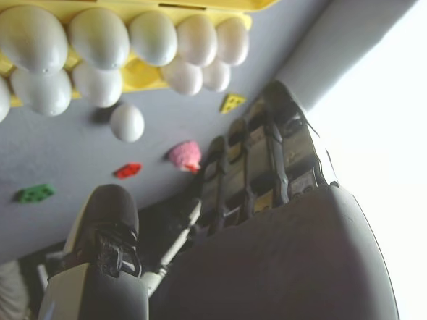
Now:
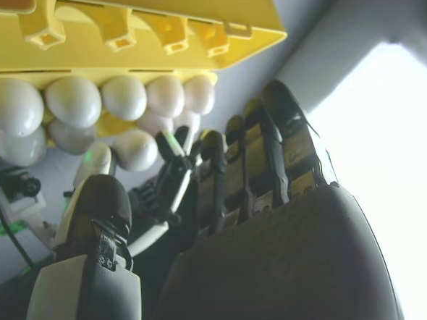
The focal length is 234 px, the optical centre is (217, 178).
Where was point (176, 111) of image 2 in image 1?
[208, 59]
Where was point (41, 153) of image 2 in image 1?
[66, 105]
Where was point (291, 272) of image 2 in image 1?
on the gripper
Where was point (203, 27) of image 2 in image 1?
out of view
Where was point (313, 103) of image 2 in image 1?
[353, 57]
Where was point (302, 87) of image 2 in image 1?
[341, 41]
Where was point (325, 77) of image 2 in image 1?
[369, 26]
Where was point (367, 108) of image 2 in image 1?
[418, 60]
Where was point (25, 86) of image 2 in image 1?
[48, 17]
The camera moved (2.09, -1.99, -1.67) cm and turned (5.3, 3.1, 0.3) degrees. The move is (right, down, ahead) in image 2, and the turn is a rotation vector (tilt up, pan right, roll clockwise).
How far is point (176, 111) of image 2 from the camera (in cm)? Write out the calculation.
Same point in image 1: (208, 59)
Lens distortion: small
Corrected for the turn = (208, 59) rotated by (-5.3, -3.1, -0.3) degrees = (195, 85)
Parallax in y = 85 - 111 = -26 px
Pixels from centre = 85 - 178 = -93 px
Depth = (focal length × move down - pixels from centre × move ahead) / parallax = (234 × (-1.99) - (-93) × (-1.67)) / (-26) = (-465.66 - 155.31) / (-26) = -620.97 / (-26) = 23.9 cm
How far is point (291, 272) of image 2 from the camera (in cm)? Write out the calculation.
Same point in image 1: it moves with the camera, so can't triangulate
Depth by eye ≈ 6.0 cm
